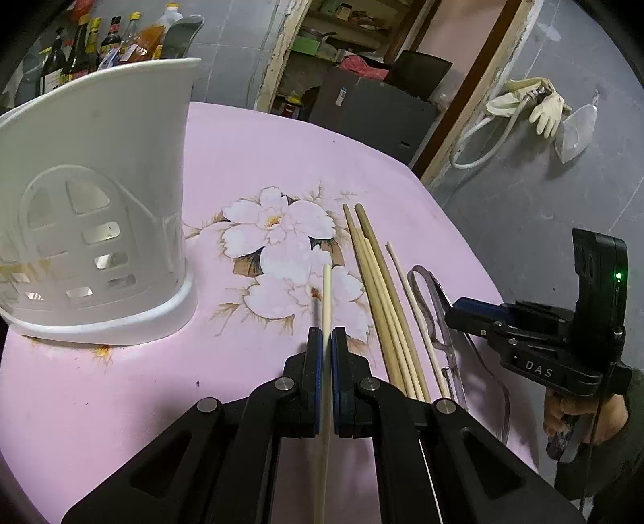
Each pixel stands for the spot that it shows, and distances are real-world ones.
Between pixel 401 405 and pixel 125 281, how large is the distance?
0.380ft

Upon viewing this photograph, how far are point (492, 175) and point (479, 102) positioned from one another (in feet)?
0.975

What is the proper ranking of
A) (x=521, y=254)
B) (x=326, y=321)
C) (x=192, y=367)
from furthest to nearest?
1. (x=521, y=254)
2. (x=326, y=321)
3. (x=192, y=367)

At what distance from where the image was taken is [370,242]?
0.236 m

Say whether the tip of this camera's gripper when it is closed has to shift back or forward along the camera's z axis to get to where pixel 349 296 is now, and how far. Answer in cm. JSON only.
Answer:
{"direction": "forward", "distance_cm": 5.4}

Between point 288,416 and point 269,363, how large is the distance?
0.211 feet

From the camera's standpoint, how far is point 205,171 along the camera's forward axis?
21.6 centimetres

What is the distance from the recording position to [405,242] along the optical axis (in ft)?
0.847

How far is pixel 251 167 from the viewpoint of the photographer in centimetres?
24.4

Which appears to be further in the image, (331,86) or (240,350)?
(331,86)

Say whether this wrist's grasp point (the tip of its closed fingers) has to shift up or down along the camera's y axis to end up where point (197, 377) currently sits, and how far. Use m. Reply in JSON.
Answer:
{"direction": "down", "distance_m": 0.021}

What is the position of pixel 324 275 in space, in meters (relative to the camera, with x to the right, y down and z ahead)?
(0.001, 0.002, 0.172)

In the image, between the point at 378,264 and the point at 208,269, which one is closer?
the point at 208,269

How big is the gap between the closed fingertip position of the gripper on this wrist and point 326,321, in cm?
1.5

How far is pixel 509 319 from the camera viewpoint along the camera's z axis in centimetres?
16.8

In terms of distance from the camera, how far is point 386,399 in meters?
0.070

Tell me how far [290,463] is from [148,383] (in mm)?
84

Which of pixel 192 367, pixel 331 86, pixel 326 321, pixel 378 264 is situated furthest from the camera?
pixel 331 86

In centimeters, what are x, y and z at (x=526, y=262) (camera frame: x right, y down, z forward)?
(67.2, -3.2, 61.5)

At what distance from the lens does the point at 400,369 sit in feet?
0.517

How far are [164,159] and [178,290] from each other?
0.073 meters

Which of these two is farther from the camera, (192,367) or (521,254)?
(521,254)

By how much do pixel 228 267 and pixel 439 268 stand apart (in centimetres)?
21.3

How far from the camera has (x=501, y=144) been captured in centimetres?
63.9

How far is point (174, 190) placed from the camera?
0.261 ft

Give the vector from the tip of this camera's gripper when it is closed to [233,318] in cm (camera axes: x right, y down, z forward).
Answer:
(-5.3, -0.7, 0.8)

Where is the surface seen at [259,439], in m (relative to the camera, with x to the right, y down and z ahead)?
(-0.016, 0.043, 0.052)
